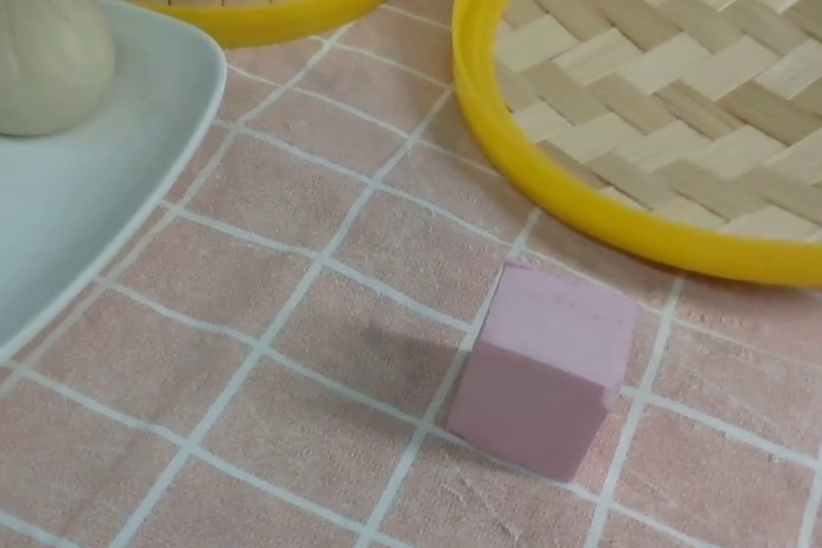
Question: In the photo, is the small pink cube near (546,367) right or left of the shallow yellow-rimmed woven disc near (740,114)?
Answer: left

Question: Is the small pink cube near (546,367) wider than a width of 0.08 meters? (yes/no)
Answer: no

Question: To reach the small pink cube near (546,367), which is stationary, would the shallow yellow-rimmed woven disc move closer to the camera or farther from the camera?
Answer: closer

